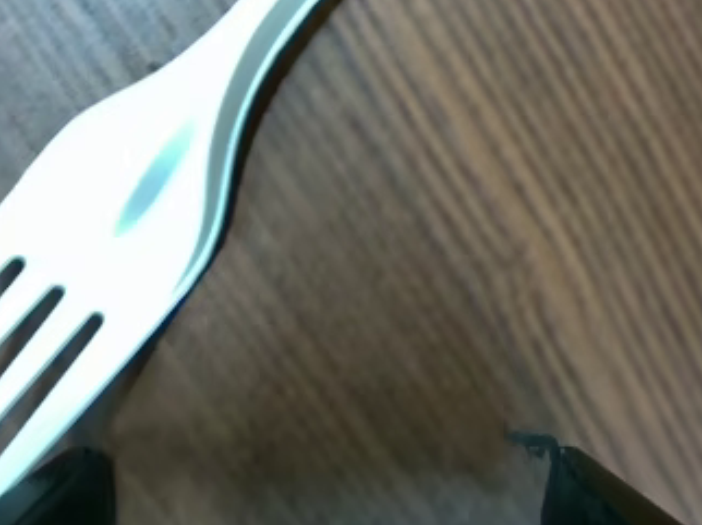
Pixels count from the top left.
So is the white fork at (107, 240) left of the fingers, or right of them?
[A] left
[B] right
A
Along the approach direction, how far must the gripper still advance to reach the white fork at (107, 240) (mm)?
16 millimetres
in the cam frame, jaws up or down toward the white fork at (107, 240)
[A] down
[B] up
B
